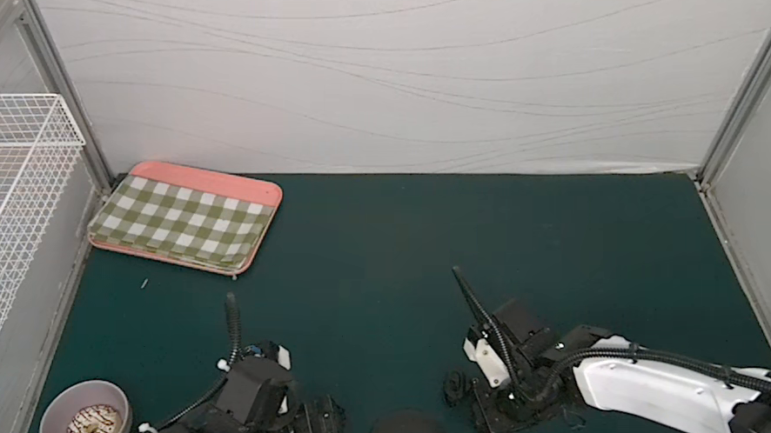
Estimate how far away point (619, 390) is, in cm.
61.7
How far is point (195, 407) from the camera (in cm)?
66.2
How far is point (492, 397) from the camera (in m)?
0.816
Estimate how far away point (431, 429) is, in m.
0.910
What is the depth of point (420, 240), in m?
1.142
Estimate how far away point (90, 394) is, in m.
0.886
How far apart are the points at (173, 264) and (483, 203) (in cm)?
57.5
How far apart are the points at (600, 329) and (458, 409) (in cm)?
32.2
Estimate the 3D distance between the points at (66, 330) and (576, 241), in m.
0.875
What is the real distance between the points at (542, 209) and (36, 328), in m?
0.908
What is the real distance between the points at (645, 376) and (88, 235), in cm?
95.0
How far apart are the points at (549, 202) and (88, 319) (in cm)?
84.5
